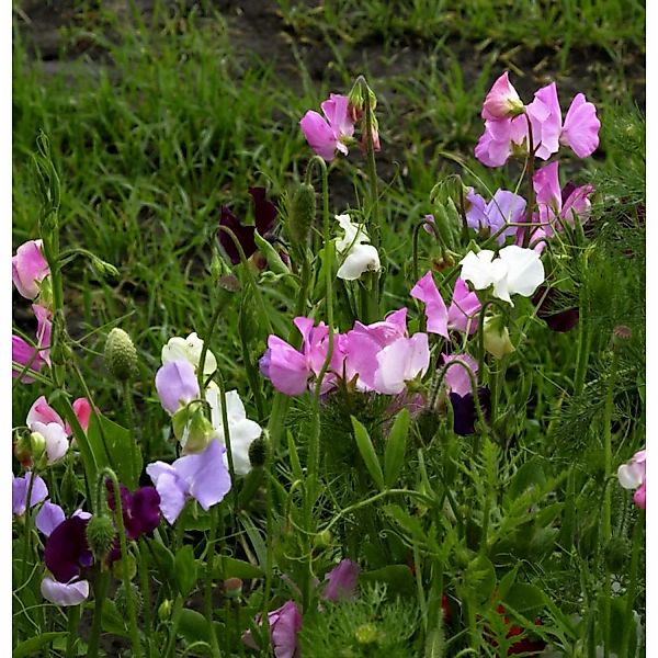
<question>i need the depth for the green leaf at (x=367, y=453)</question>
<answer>1023 millimeters</answer>
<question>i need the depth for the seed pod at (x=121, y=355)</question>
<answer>1028 millimeters</answer>
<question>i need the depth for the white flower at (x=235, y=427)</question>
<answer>1045 millimeters</answer>
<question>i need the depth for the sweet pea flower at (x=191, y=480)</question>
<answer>1000 millimeters</answer>
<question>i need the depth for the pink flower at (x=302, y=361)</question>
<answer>1046 millimeters</answer>
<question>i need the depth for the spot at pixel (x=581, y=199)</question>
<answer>1215 millimeters</answer>
